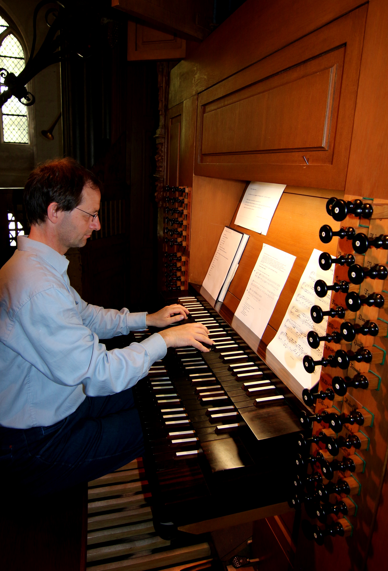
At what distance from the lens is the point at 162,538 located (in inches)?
64.6

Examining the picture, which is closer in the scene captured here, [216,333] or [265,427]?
[265,427]

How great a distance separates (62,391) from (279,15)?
163 cm

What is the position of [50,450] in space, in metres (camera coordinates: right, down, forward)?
(-0.54, 0.62, 1.44)

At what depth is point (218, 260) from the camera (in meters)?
2.36

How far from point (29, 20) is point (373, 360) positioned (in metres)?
6.99

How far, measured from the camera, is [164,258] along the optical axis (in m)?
3.22

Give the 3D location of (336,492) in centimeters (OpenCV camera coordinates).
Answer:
(41, 59, 108)

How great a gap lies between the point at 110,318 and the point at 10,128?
554cm

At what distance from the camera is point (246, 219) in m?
2.18

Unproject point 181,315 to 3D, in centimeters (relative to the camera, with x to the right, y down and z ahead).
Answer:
(-6, 15, 189)

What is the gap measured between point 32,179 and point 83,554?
1.43 meters

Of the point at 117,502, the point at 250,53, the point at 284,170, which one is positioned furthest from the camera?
the point at 117,502

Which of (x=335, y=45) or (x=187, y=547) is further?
(x=187, y=547)

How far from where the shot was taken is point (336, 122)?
1122 mm

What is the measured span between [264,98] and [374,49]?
26.2 inches

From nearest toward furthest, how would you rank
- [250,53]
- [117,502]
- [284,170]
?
[284,170] < [250,53] < [117,502]

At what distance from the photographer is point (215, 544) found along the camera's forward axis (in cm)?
191

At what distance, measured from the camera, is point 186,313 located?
79.1 inches

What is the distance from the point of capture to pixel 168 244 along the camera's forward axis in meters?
3.09

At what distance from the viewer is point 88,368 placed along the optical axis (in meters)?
1.41

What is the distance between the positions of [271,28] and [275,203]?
74 cm

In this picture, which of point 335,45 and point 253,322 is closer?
point 335,45
